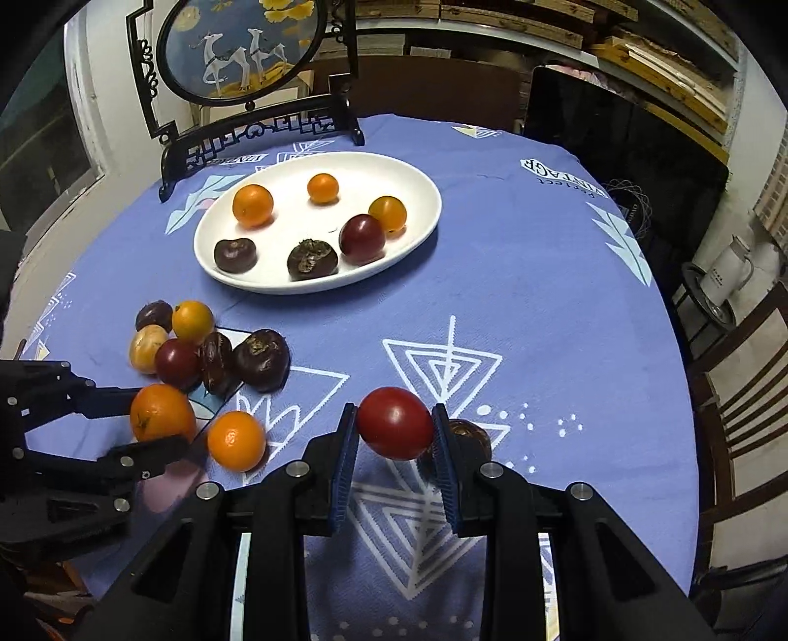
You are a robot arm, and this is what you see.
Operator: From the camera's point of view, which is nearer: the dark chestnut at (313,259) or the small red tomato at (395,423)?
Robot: The small red tomato
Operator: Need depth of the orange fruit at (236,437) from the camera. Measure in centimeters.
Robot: About 14.8 cm
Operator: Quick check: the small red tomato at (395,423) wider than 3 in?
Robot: No
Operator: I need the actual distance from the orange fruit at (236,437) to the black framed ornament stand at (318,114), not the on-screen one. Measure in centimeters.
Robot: About 55.8 cm
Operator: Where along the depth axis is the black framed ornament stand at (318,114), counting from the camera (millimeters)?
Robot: About 444 mm
